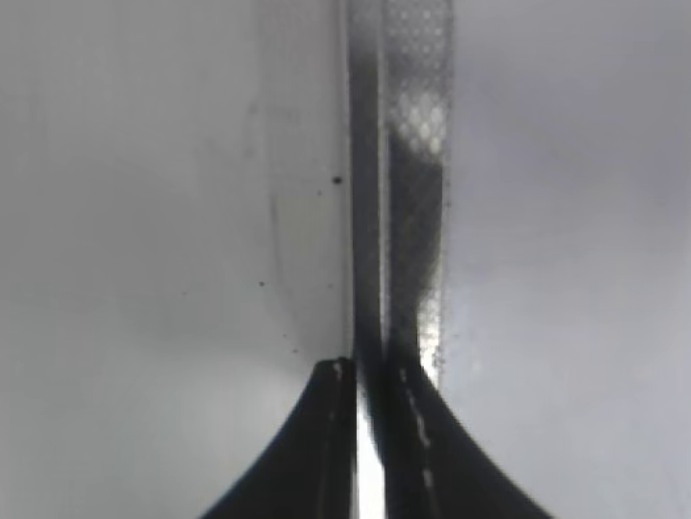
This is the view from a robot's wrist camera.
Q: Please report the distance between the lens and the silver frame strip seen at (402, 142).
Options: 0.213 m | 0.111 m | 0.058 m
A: 0.111 m
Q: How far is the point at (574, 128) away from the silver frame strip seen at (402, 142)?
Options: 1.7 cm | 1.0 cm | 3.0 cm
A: 3.0 cm
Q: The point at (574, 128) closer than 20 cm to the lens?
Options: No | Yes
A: Yes
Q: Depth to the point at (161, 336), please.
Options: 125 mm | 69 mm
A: 125 mm
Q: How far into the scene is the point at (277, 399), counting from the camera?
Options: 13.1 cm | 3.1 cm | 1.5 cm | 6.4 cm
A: 13.1 cm
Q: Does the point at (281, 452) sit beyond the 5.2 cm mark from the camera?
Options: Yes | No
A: Yes
